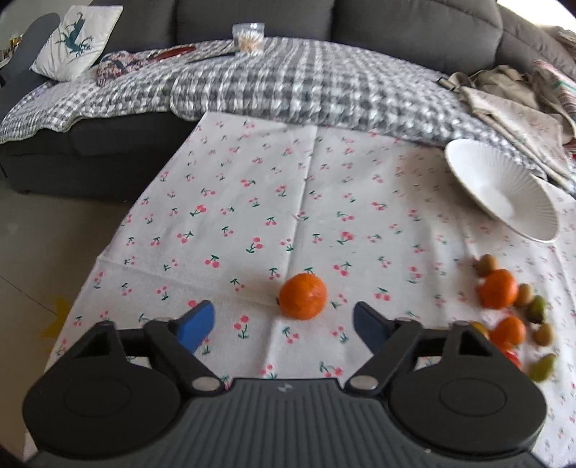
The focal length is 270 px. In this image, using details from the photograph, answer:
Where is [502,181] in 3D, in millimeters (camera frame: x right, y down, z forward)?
(355, -98, 322)

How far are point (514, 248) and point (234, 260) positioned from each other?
0.347 meters

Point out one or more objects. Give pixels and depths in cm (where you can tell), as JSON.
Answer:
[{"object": "lone orange", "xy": [303, 295], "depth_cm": 19.2}, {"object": "dark sofa", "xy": [251, 14], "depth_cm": 65.1}, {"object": "grey checked blanket", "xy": [288, 83], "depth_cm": 38.2}, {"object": "cherry-print cloth", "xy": [251, 201], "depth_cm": 28.7}, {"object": "clear cup", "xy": [248, 37]}, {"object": "floor", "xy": [43, 245]}]

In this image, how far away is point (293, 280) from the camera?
0.198 meters

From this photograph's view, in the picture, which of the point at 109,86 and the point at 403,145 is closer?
the point at 403,145

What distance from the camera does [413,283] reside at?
22.8 cm

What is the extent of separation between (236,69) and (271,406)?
1.618 feet

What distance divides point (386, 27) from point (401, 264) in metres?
0.812

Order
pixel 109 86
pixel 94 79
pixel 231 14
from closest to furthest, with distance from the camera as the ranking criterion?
pixel 109 86
pixel 94 79
pixel 231 14

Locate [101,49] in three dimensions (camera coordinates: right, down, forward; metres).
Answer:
(-0.727, -0.767, 0.666)

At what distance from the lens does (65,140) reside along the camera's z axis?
0.479 m

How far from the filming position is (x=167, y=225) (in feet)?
0.859

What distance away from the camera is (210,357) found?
0.604 ft

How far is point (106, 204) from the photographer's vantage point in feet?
2.421

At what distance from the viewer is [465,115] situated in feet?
1.235

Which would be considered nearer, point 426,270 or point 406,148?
point 426,270

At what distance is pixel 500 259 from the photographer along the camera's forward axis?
0.800 ft

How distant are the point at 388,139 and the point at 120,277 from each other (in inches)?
15.96
